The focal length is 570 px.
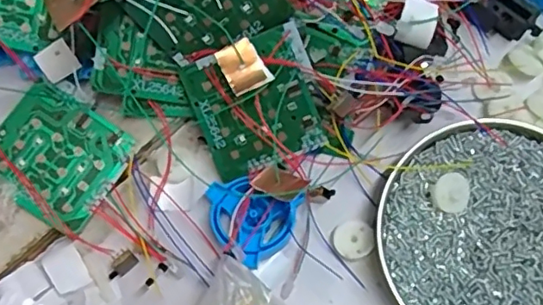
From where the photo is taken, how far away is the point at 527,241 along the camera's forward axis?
0.318 m

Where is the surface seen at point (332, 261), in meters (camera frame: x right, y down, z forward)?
(0.035, 0.063, 0.329)

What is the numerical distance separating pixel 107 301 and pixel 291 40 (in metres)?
0.181

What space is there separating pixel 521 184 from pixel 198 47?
203mm

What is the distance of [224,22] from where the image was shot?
32.5 centimetres

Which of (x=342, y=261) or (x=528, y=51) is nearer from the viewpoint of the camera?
(x=342, y=261)

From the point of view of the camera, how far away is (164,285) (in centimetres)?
32.7

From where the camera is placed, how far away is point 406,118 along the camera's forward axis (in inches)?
14.12

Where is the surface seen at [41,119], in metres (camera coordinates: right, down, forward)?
(-0.135, -0.019, 0.336)

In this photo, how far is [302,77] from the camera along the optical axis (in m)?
0.322

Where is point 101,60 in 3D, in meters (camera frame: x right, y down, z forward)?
(-0.097, -0.052, 0.325)

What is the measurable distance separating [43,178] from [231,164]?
10.9cm

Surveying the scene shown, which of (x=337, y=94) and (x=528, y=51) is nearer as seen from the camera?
(x=337, y=94)

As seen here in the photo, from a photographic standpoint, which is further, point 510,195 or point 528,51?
point 528,51

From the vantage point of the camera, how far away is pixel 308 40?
335mm

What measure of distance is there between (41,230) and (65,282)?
3.3 cm

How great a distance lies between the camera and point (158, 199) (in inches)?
13.41

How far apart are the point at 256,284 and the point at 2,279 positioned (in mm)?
147

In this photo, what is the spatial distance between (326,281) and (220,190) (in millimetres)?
81

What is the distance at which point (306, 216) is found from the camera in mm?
335

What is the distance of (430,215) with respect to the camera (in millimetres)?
326
